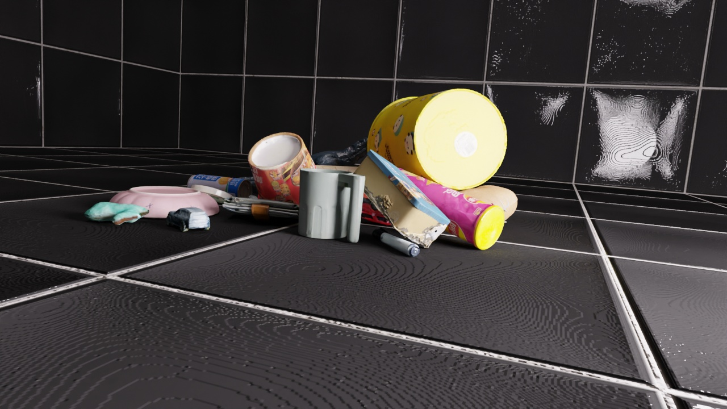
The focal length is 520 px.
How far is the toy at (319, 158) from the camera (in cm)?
124.3
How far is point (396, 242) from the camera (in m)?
0.759
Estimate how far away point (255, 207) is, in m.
0.904
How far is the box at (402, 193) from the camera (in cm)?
81.2
